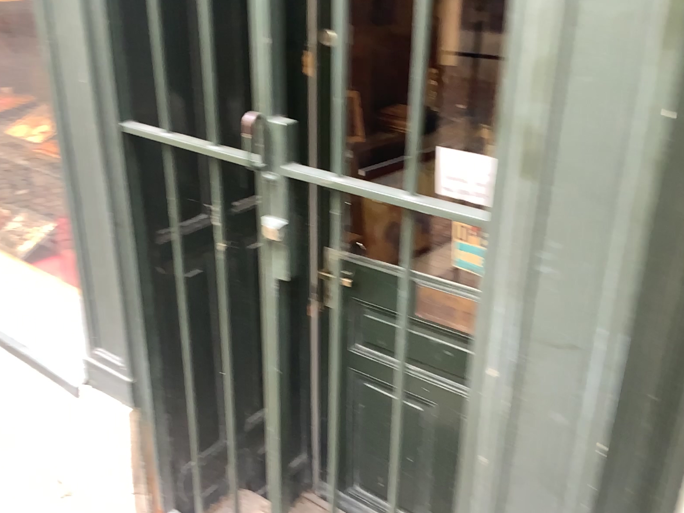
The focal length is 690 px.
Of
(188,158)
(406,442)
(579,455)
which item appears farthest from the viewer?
(406,442)

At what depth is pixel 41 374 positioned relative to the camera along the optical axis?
72.4 inches

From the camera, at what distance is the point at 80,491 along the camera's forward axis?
6.14 feet

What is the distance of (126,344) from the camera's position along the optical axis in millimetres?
1615

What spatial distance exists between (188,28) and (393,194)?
54 cm

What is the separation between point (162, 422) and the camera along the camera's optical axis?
1.84 m

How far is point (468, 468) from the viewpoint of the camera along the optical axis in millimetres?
1092

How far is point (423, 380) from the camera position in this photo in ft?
6.49

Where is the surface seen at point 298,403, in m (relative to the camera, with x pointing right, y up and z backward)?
(-0.14, -0.49, -2.31)

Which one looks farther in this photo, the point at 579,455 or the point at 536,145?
the point at 579,455

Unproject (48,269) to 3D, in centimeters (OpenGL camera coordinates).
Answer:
(-103, -5, -240)

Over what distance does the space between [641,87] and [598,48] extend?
6 cm

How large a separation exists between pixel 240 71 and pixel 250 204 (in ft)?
2.35

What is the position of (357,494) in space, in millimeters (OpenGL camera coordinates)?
(52, -792, -2315)

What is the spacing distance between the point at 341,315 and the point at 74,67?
41.9 inches

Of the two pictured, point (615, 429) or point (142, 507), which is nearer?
point (615, 429)

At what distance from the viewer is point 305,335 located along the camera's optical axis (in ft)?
7.15

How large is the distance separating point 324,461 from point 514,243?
168 cm

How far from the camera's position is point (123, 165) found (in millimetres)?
1460

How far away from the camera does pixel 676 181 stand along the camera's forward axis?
34.0 inches

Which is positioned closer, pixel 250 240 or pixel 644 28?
pixel 644 28

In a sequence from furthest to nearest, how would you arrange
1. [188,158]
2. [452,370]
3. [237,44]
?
[452,370] → [188,158] → [237,44]

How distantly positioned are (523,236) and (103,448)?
1.32 m
